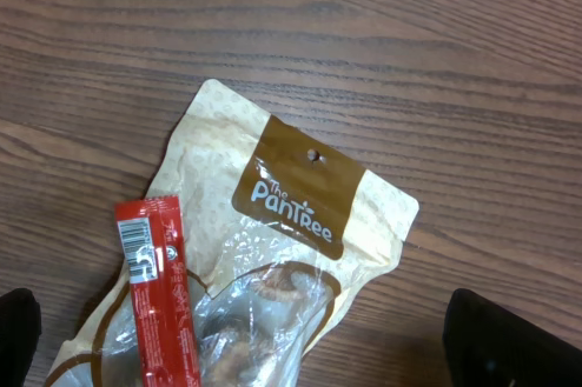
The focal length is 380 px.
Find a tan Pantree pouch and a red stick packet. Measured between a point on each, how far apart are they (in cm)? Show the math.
Tan Pantree pouch: pixel (296, 218), depth: about 20.7 cm
Red stick packet: pixel (149, 218), depth: about 19.9 cm
Offset in the image plane: about 7.8 cm
Depth offset = 20.7 - 19.9 = 0.8 cm
Total distance = sqrt(offset in the image plane^2 + depth offset^2) = sqrt(7.8^2 + 0.8^2) = 7.8 cm
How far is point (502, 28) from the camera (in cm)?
24.9
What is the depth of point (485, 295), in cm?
25.4
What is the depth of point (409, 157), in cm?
24.3
